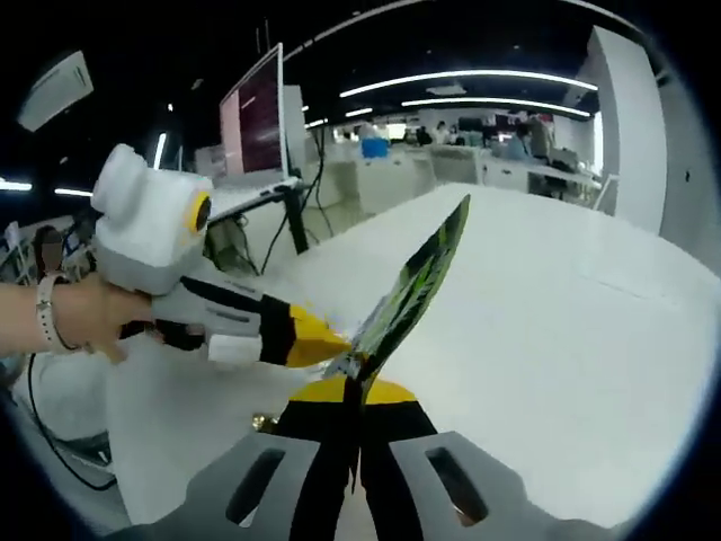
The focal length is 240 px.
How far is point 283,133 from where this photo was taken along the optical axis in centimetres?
31.1

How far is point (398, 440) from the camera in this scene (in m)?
0.060

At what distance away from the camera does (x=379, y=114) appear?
4464 millimetres

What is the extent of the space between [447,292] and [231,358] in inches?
9.50

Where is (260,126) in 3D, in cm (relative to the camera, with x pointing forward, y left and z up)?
(34.1, 16.8, 25.7)

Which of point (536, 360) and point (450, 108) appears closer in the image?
point (536, 360)

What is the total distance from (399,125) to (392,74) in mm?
1269

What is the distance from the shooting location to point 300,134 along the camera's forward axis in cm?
374.2

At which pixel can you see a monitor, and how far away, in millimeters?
[254, 123], 355 millimeters

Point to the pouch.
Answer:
[411, 282]

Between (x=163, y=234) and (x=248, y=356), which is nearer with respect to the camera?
(x=163, y=234)

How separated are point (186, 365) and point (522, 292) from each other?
411 mm

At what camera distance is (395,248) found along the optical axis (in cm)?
39.4

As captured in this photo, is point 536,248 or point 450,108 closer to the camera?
point 536,248

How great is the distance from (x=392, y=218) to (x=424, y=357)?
0.399 meters

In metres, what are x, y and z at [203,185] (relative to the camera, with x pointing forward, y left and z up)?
(0.114, 0.090, 0.051)

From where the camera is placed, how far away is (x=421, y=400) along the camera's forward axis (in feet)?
0.523

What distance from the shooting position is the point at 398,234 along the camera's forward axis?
0.446 metres

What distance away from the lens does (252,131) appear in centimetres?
36.7
